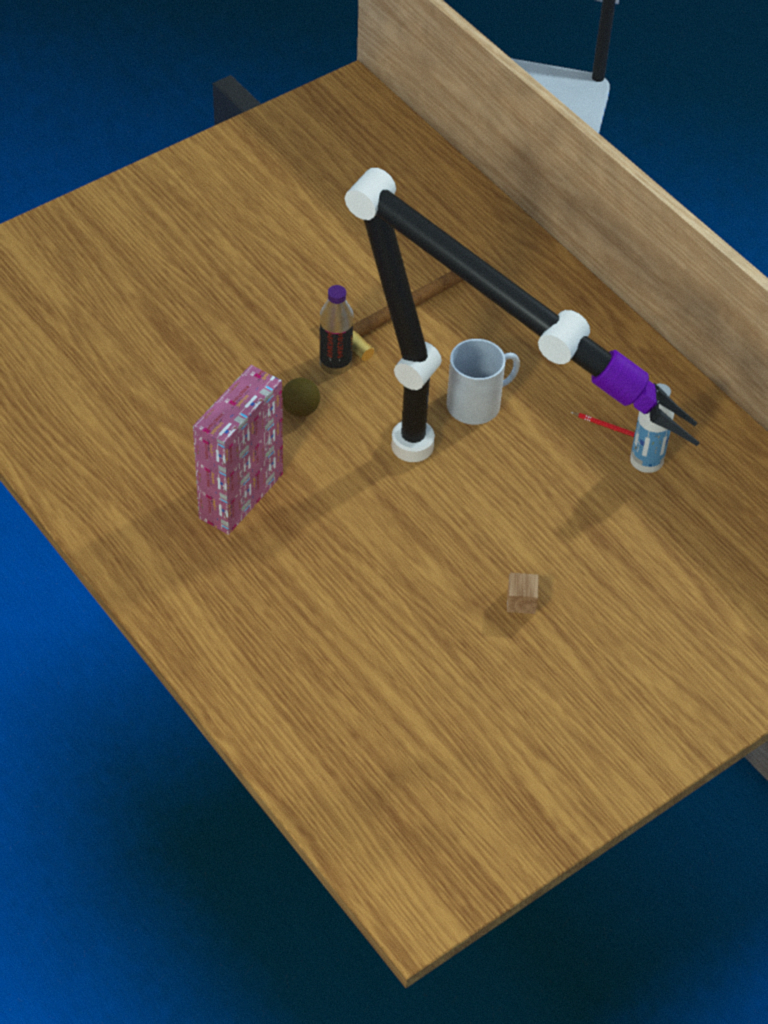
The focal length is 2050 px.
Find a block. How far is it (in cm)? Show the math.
Pixel: (522, 593)
Edge pixels: (521, 612), (524, 574)
Size in the image = sqrt((524 - 521)^2 + (612 - 574)^2) = 38 px
True size ≈ 5.8 cm
Depth = focal length * true size / size in the image = 2050 * 5.8 / 38 = 312.9 cm
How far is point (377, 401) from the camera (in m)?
3.40
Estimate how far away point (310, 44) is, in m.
5.25
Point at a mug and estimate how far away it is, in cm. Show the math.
Pixel: (477, 380)
Edge pixels: (457, 418), (493, 343)
Size in the image = sqrt((493 - 457)^2 + (418 - 343)^2) = 83 px
True size ≈ 13.6 cm
Depth = focal length * true size / size in the image = 2050 * 13.6 / 83 = 335.9 cm
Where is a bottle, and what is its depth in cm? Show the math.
Pixel: (336, 332)
Edge pixels: (320, 329), (352, 330)
Size in the image = sqrt((352 - 320)^2 + (330 - 329)^2) = 32 px
True size ≈ 5.3 cm
Depth = focal length * true size / size in the image = 2050 * 5.3 / 32 = 339.5 cm
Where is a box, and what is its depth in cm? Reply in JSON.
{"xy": [239, 449], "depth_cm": 309.7}
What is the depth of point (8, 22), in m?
5.27
